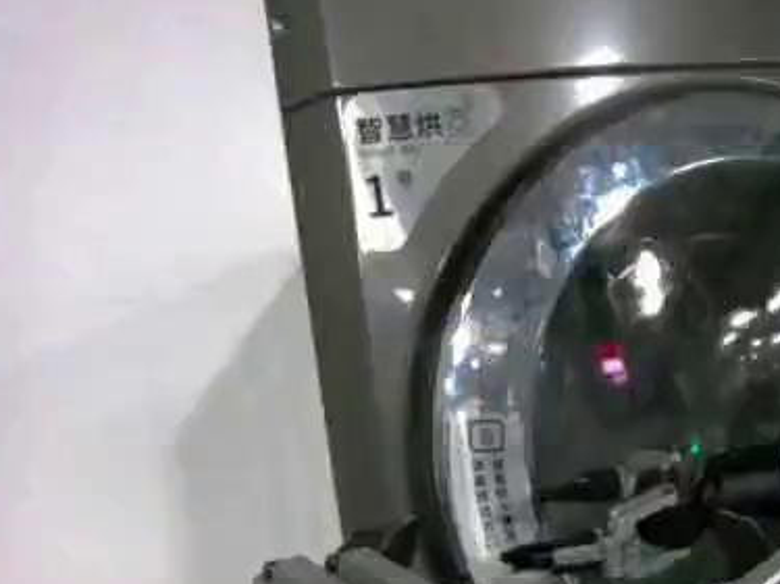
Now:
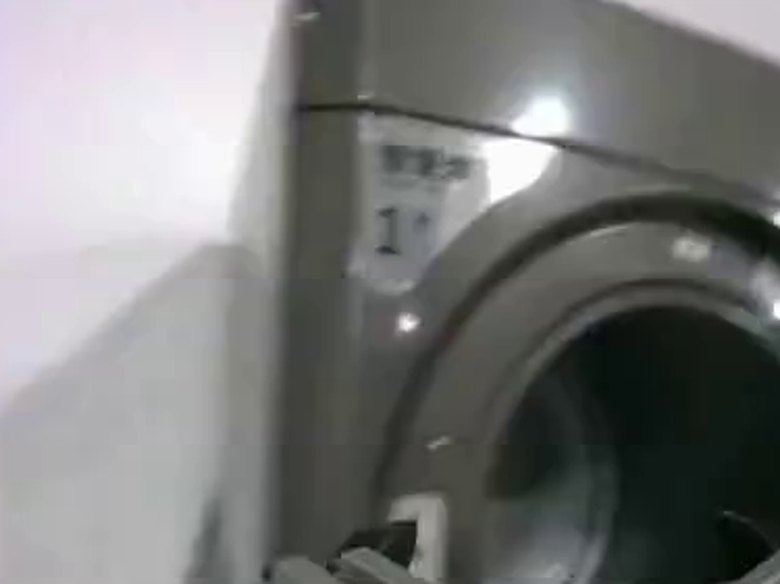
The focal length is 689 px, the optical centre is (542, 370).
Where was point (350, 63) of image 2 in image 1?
[322, 57]
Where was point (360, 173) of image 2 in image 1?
[346, 151]
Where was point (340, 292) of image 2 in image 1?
[348, 259]
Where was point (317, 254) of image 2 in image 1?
[325, 231]
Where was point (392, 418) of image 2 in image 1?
[411, 359]
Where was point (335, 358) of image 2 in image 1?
[355, 316]
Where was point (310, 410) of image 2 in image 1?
[345, 364]
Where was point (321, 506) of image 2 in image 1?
[367, 443]
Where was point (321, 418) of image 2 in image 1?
[354, 370]
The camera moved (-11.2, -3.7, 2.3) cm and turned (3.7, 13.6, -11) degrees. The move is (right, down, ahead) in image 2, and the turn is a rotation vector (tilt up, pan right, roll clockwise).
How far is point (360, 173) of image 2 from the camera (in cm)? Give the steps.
Same point in image 1: (346, 151)
Lens distortion: small
Corrected for the turn = (346, 151) rotated by (-3.7, -13.6, 11) degrees = (207, 129)
Parallax in x = 207 − 360 = -153 px
Pixels from centre = 207 − 542 = -335 px
Depth = (focal length × move right − pixels from centre × move ahead) ÷ parallax = (689 × (-11.2) − (-335) × 2.3) ÷ (-153) = (-7716.8 − (-770.5)) ÷ (-153) = -6946.3 ÷ (-153) = 45.4 cm
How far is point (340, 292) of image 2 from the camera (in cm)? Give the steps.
Same point in image 1: (348, 259)
Lens distortion: small
Corrected for the turn = (348, 259) rotated by (-3.7, -13.6, 11) degrees = (183, 241)
Parallax in x = 183 − 340 = -157 px
Pixels from centre = 183 − 542 = -359 px
Depth = (focal length × move right − pixels from centre × move ahead) ÷ parallax = (689 × (-11.2) − (-359) × 2.3) ÷ (-157) = (-7716.8 − (-825.7)) ÷ (-157) = -6891.1 ÷ (-157) = 43.9 cm
